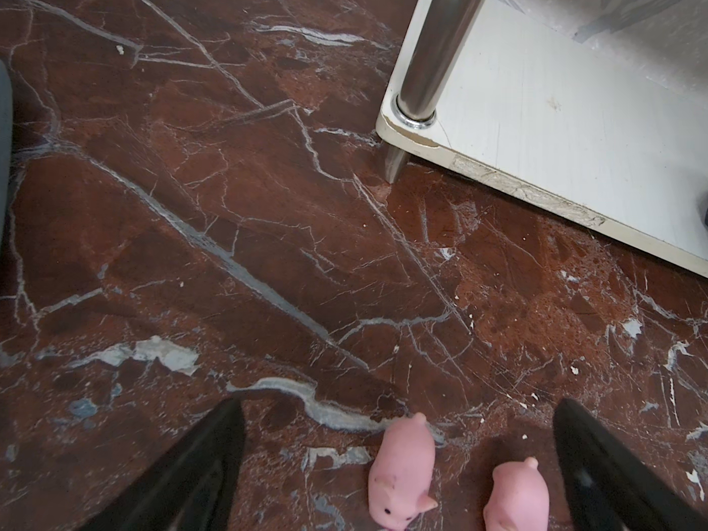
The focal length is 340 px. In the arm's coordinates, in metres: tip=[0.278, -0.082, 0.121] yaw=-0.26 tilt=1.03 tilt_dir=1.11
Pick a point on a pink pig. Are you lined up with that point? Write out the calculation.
Pink pig: pixel (399, 483)
Going straight down, the gripper lands at: (332, 431)
Error right in the picture ≈ 0.030 m
Error up in the picture ≈ -0.021 m
Picture right, in the arm's axes = (cos(yaw), sin(yaw)) = (cos(-0.26), sin(-0.26)) = (0.966, -0.257)
Picture up, in the arm's axes = (-sin(yaw), cos(yaw)) = (0.257, 0.966)
Move = error right · picture right + error up · picture up = 0.030 · (0.966, -0.257) + (-0.021) · (0.257, 0.966) = (0.024, -0.028) m
New position = tip + move = (0.278, -0.082) + (0.024, -0.028) = (0.302, -0.110) m
Distance to move = √(0.024² + (-0.028)²) = 0.037 m
Lined up (within 0.02 m)? 0.037 ≥ 0.02, so no
